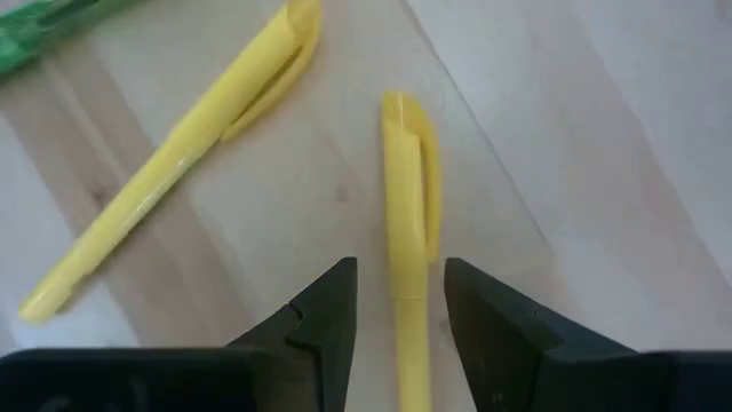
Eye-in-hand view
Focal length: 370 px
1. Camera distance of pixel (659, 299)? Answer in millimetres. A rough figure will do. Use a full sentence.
Along the camera's viewing axis, pixel (659, 299) is 120 millimeters out.
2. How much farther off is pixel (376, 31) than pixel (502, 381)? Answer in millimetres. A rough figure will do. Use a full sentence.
Behind pixel (502, 381), at a greater camera distance, sits pixel (376, 31), by 48 millimeters.
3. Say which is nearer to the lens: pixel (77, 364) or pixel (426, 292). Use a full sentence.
Between pixel (77, 364) and pixel (426, 292), the one more in the foreground is pixel (77, 364).
